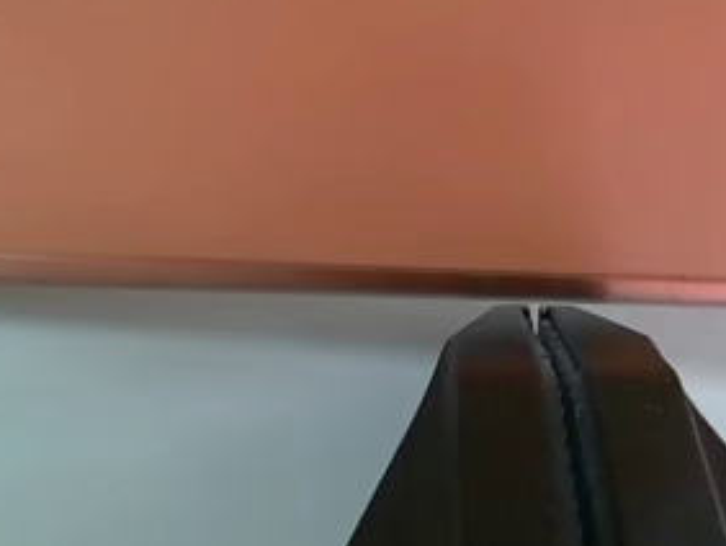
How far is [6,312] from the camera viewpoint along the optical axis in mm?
93

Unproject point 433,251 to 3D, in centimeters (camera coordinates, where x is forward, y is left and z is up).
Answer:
(9.3, -0.7, 0.2)

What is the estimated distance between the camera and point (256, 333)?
95 mm

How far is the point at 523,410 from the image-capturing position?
0.073 m

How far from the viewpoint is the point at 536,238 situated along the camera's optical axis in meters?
0.095

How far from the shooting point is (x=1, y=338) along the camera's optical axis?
93 millimetres

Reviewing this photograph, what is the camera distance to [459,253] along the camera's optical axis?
94mm

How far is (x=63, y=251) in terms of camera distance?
0.289 ft

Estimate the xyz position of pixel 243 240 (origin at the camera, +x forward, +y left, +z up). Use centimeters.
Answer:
(9.0, 1.0, 0.3)

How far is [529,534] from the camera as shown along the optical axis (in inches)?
2.46

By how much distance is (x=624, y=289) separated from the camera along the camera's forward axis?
9.9 centimetres

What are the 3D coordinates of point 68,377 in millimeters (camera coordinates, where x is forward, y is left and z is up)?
(94, 26, -9)
